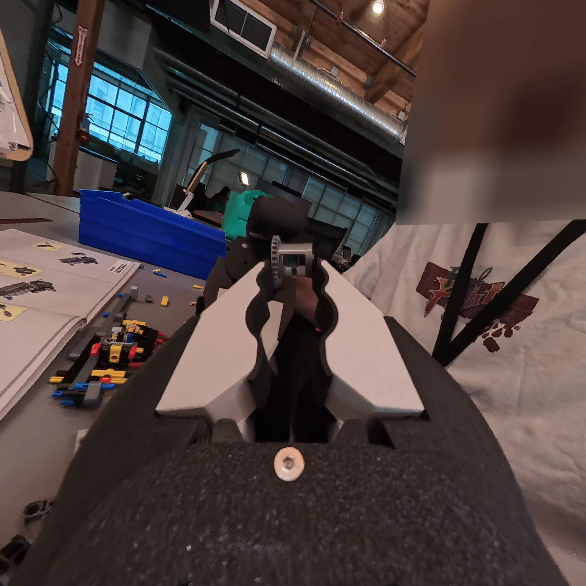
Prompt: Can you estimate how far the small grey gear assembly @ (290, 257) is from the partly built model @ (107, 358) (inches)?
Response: Straight line: 8.3 inches.

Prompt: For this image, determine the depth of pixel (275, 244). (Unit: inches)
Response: Close to 5.4 inches.

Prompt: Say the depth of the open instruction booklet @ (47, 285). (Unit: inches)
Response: That's 12.2 inches.

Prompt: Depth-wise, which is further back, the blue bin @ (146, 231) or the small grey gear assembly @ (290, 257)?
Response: The blue bin is further.

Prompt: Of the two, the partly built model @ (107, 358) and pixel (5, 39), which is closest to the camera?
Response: The partly built model @ (107, 358) is closest.

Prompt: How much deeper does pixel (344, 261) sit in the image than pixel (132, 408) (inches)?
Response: It's 189.3 inches deeper.

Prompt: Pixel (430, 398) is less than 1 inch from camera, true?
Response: no

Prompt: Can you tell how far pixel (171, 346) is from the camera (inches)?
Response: Its depth is about 3.2 inches.

